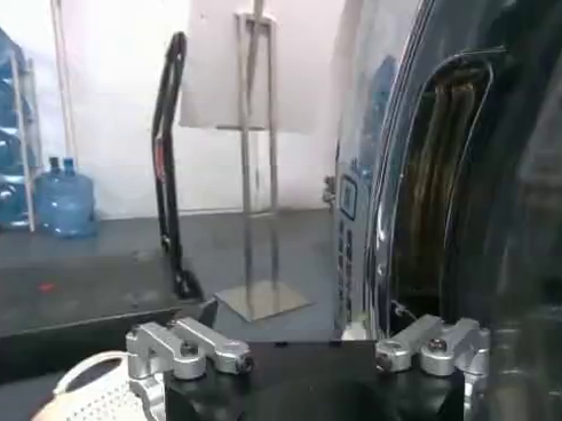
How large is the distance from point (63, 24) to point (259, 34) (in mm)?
2115

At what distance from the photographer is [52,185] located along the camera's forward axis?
241.0cm

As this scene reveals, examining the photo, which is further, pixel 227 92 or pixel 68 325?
pixel 227 92

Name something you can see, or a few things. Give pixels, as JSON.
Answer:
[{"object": "metal stand", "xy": [258, 172]}]

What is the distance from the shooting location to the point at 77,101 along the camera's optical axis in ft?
8.996

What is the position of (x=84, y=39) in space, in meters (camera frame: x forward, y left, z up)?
(2.694, 1.422, 1.234)

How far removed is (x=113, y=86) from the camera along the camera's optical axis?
2.797 metres

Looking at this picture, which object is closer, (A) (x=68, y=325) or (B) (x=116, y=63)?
(A) (x=68, y=325)

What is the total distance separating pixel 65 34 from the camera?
8.711ft

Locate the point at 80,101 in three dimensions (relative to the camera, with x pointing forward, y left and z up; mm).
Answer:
(2749, 1476, 804)

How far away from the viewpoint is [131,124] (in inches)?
113.08

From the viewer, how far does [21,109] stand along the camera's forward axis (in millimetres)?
2424

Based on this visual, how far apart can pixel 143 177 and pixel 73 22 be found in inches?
46.83

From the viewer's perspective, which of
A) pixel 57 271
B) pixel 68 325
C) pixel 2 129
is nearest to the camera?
pixel 68 325

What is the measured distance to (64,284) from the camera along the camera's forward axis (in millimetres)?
1118

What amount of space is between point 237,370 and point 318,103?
146.8 cm

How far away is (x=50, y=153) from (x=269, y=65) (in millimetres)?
2163

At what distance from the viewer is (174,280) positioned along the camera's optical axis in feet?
3.298
